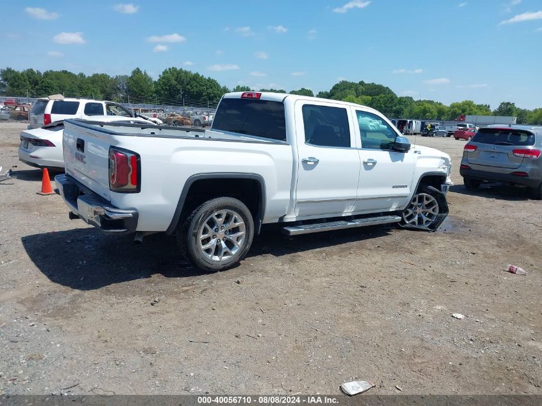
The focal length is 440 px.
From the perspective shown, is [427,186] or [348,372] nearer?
[348,372]

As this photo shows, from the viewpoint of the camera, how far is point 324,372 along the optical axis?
324cm

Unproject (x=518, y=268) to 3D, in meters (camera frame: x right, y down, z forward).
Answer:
(3.24, 0.86, 5.72)

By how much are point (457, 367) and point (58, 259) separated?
4365 millimetres

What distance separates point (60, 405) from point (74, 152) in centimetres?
318

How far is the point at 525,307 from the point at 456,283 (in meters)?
0.76

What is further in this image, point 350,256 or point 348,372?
point 350,256

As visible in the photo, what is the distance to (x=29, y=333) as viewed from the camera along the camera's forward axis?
3.55 metres

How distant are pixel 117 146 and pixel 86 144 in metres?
0.80

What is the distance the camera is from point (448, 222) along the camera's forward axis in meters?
8.22

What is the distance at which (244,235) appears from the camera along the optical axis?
16.6 feet

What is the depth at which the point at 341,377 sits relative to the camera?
3.19m

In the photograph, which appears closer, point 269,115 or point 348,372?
point 348,372

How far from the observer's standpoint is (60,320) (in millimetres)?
3783

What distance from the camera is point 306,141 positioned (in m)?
5.43

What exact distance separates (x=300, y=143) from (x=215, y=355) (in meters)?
2.83

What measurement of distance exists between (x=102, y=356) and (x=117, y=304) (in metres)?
0.89

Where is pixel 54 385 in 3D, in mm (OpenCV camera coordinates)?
(-1446, 1219, 2916)

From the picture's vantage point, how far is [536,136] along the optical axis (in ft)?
34.6

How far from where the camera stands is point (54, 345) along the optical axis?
3.39 metres

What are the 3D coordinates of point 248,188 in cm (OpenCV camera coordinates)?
(-26, -17, 515)

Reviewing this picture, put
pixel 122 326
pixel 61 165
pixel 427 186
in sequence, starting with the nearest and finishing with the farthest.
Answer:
1. pixel 122 326
2. pixel 427 186
3. pixel 61 165

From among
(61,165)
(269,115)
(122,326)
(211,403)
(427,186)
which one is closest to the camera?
(211,403)
